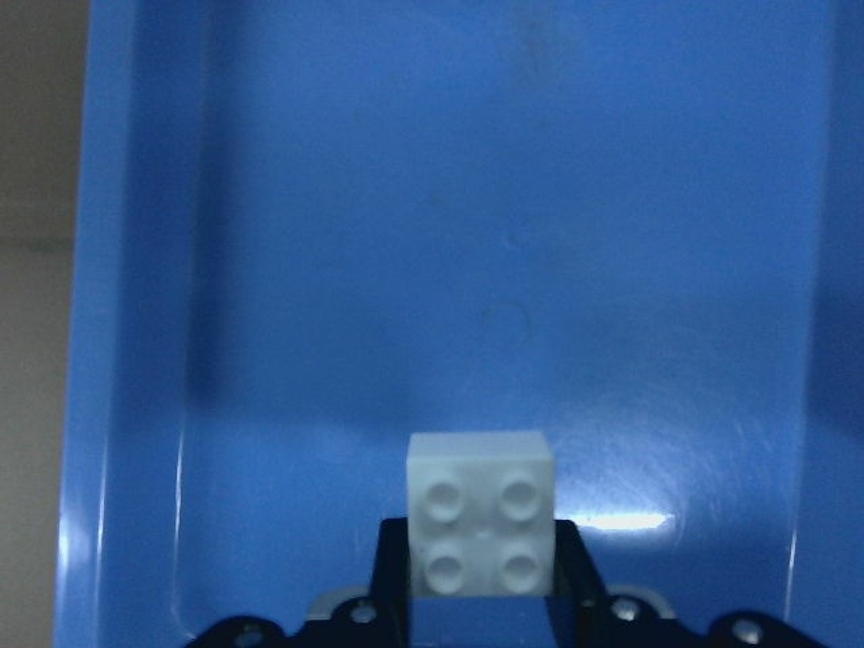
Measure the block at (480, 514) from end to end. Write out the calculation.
Real size ≈ 3.6 cm
Endpoints: (480, 432), (480, 596)
Apparent size = 596 - 432 = 164 px
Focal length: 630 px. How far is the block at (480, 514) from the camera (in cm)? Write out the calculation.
Depth = focal length * real size / apparent size = 630 * 3.6 / 164 = 13.8 cm
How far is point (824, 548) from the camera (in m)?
0.215
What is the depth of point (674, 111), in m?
0.219
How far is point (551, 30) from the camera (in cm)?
21.7
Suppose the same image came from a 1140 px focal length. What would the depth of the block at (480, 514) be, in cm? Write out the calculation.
Depth = focal length * real size / apparent size = 1140 * 3.6 / 164 = 25.0 cm
